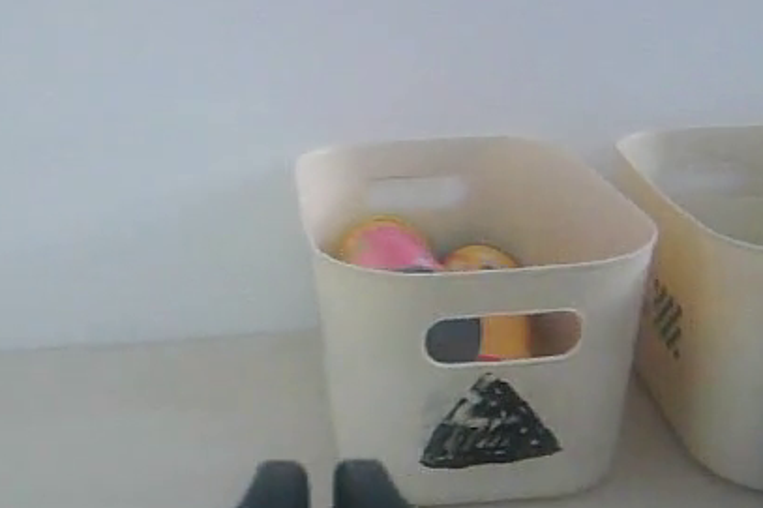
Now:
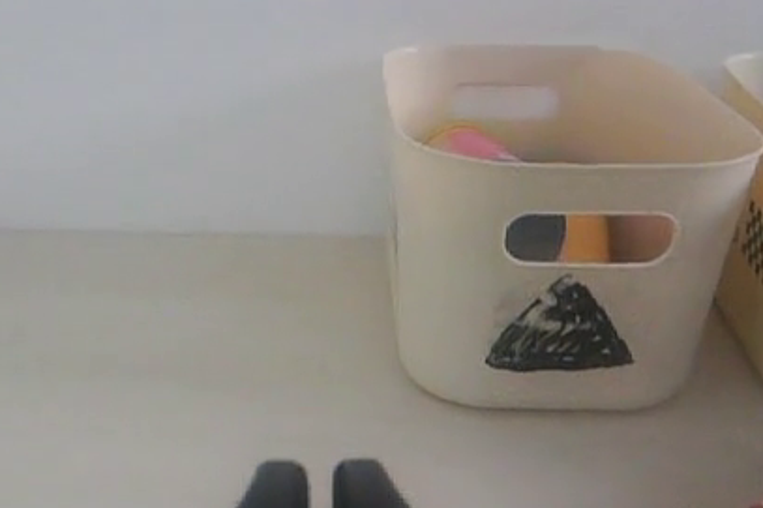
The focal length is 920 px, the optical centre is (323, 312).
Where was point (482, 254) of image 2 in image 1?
[405, 359]
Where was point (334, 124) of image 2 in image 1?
[254, 227]
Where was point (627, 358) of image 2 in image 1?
[555, 447]
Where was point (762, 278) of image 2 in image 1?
[673, 352]
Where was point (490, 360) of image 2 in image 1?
[425, 460]
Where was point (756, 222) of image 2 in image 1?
[662, 298]
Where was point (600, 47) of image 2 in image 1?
[502, 137]
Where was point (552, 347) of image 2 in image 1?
[482, 443]
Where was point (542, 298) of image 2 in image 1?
[467, 397]
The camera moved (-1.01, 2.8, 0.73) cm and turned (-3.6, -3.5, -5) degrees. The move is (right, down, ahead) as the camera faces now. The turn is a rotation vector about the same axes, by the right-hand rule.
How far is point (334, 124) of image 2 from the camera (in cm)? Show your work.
Match in image 1: (254, 227)
Lens distortion: small
With the camera's turn undone = (254, 227) rotated by (3.6, 3.5, 5) degrees = (320, 165)
Shift in y = 165 − 124 = 41 px
Pixels from centre = 165 − 312 = -147 px
Depth = (focal length × move down − pixels from centre × move ahead) ÷ shift = (920 × 2.8 − (-147) × 0.73) ÷ 41 = (2576 − (-107.31)) ÷ 41 = 2683.31 ÷ 41 = 65.4 cm
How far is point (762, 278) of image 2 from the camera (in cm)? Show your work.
Match in image 1: (673, 352)
Lens distortion: small
With the camera's turn undone = (673, 352) rotated by (3.6, 3.5, 5) degrees = (736, 328)
Shift in y = 328 − 278 = 50 px
Pixels from centre = 328 − 312 = 16 px
Depth = (focal length × move down − pixels from centre × move ahead) ÷ shift = (920 × 2.8 − 16 × 0.73) ÷ 50 = (2576 − 11.68) ÷ 50 = 2564.32 ÷ 50 = 51.3 cm
